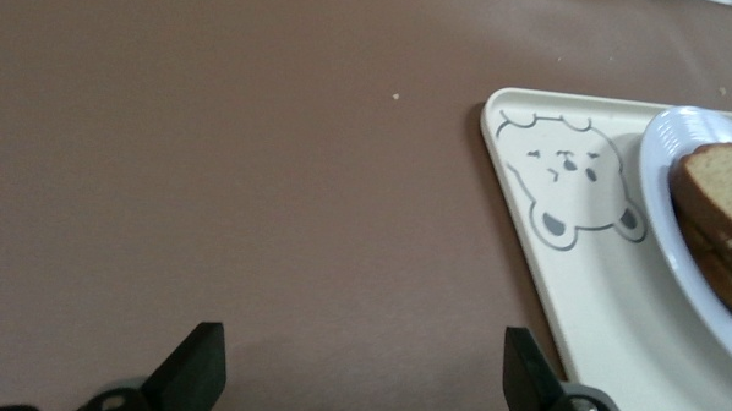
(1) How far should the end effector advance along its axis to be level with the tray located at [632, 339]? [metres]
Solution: 0.107 m
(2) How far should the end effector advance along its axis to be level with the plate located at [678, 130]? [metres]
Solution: 0.185 m
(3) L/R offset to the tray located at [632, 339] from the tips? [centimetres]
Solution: 14.8 cm right
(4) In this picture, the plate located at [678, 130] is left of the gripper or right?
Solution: right
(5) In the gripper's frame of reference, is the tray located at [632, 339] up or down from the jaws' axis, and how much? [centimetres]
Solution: 4.4 cm down
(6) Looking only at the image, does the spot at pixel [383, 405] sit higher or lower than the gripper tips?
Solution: lower
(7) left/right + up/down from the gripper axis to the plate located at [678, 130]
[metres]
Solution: 0.215 m right, 0.077 m up
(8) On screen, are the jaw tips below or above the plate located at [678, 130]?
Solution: below
